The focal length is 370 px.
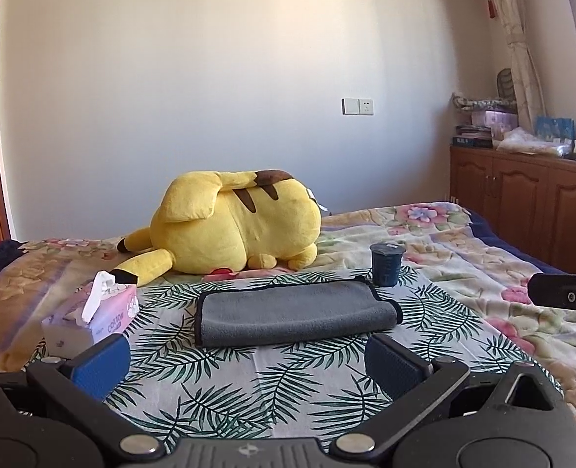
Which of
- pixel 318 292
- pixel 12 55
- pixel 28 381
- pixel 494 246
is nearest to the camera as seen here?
pixel 28 381

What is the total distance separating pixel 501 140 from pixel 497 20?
860 mm

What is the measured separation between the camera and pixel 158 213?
28.95 inches

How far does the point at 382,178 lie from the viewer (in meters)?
1.924

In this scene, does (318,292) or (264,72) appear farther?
(264,72)

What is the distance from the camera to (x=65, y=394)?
0.068 metres

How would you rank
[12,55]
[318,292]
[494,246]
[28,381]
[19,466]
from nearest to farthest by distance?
[19,466] → [28,381] → [318,292] → [494,246] → [12,55]

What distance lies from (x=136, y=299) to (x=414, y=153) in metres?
1.760

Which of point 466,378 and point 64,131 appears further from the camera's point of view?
point 64,131

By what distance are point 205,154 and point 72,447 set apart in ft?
5.816

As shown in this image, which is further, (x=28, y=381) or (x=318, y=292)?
(x=318, y=292)

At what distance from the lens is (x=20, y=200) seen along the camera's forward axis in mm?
1577

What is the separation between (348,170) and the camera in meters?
1.879

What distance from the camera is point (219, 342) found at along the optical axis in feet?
1.491

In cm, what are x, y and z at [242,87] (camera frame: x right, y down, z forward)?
(-20.8, -71.8, 168.3)

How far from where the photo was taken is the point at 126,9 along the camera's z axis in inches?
57.30

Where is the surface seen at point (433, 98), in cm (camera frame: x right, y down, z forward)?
(83.9, -76.5, 186.3)

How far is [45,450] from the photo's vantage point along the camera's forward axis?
46mm

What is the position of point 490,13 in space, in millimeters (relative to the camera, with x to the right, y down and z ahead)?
(1302, -1382, 1718)

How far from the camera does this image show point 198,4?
5.017ft

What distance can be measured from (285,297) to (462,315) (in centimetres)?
29.4

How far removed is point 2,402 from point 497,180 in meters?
1.903

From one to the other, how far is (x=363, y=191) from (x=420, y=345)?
1530 millimetres
